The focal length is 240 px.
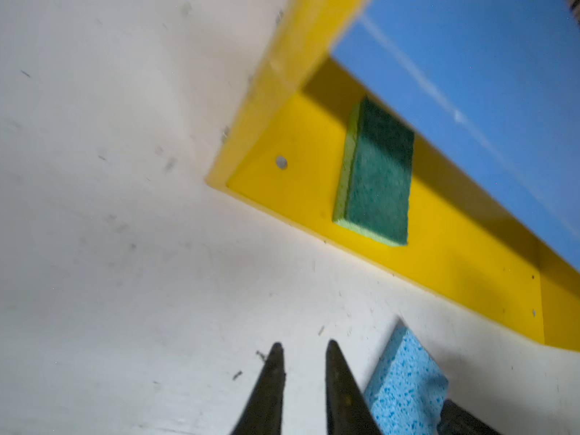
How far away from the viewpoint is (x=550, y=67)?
4.66 inches

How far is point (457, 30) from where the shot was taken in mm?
74

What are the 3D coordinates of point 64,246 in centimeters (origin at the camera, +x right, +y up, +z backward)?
(-11.9, -1.4, -13.7)

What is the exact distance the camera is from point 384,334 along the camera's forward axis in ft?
0.737

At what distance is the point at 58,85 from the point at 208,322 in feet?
0.513

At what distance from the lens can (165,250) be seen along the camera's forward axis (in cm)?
15.7

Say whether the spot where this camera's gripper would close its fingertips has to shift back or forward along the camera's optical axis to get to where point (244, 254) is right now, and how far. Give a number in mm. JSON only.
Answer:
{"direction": "forward", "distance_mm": 83}

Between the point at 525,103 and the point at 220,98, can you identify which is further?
the point at 220,98

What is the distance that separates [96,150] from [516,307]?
0.478 metres

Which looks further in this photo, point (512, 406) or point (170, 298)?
point (512, 406)

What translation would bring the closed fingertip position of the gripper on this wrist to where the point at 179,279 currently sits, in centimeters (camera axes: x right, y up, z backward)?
(-7.3, 1.3, -6.3)

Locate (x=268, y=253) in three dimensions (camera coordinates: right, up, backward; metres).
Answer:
(-0.016, -0.025, -0.186)

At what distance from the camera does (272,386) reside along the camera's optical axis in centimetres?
7.3

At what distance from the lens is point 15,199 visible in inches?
5.18

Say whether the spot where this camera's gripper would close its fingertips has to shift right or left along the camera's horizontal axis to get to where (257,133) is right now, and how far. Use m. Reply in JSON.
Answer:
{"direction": "left", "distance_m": 0.018}

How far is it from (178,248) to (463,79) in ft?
0.535

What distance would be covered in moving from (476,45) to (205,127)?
0.161 metres

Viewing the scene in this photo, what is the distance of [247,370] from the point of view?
0.166m

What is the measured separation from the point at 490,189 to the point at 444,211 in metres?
0.215

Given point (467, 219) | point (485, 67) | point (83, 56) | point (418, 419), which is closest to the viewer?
point (485, 67)

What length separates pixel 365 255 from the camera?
21.3cm

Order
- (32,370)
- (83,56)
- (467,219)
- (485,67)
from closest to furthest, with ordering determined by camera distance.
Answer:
(485,67) < (32,370) < (83,56) < (467,219)

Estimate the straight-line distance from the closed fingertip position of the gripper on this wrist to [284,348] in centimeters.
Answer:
9.4

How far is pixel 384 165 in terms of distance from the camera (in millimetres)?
215

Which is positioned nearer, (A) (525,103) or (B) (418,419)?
(A) (525,103)

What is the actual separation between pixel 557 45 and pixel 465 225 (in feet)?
0.641

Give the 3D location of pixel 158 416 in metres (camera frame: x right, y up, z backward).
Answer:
(-0.072, -0.103, -0.142)
